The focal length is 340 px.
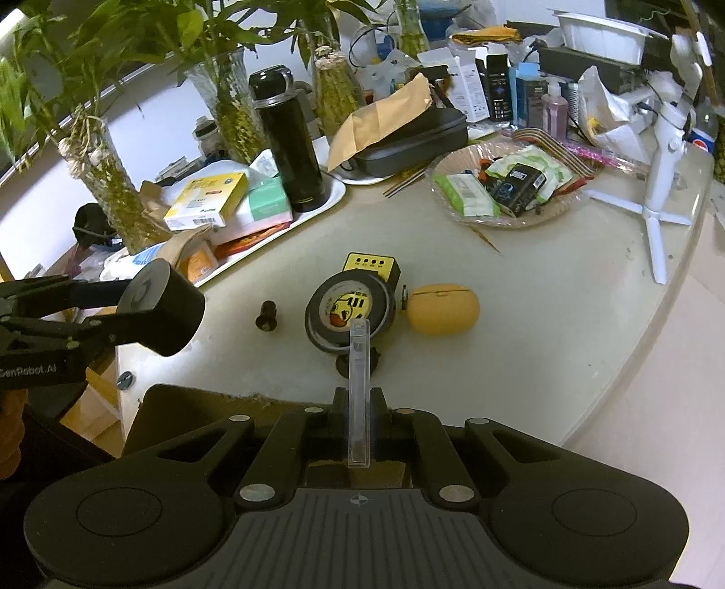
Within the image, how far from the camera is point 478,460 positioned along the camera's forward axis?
2.91 inches

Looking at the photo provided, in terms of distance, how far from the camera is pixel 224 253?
0.505 metres

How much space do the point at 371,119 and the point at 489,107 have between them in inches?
12.61

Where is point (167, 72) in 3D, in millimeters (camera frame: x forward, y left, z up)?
(719, 586, 744)

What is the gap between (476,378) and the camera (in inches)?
11.66

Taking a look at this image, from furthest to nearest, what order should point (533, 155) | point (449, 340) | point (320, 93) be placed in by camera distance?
1. point (320, 93)
2. point (533, 155)
3. point (449, 340)

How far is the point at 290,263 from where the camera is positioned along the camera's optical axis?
46.4 centimetres

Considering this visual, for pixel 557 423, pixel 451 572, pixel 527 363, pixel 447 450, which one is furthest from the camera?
pixel 527 363

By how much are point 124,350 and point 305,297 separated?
306 mm

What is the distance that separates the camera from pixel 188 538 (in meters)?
0.040

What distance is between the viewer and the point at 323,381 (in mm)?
331

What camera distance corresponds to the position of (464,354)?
314 mm

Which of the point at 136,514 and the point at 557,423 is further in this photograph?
the point at 557,423

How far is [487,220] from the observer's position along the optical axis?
1.321 ft

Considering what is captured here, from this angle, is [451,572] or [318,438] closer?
[451,572]

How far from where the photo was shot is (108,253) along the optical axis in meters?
0.660

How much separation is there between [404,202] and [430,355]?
0.911ft

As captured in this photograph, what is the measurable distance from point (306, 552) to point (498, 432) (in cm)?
6.0

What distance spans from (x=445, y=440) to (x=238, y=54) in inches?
24.38

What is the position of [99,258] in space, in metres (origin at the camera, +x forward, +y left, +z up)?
(0.650, 0.641, 0.139)

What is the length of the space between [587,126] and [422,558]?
2.281 feet

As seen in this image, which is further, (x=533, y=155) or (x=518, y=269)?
(x=533, y=155)

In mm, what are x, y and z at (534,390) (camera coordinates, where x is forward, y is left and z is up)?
(273, -159, -68)
